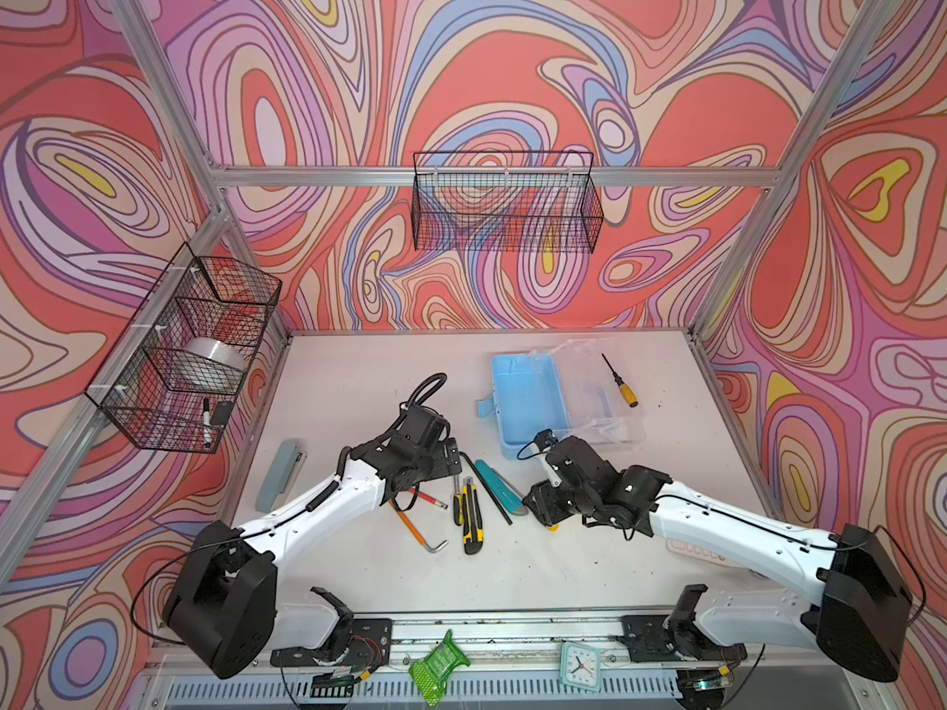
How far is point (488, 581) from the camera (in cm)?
81.8
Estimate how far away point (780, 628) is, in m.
0.516
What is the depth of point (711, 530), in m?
0.502
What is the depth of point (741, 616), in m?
0.568
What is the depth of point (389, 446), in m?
0.666
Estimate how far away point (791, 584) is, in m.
0.452
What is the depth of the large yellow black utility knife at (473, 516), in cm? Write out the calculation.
Edges: (473, 479), (473, 554)
True size ≈ 15.2 cm
Apparent size = 554 - 479 = 75 px
Focal length ≈ 430 px
Depth = focal length * true size / apparent size = 430 * 15.2 / 75 = 87.1 cm
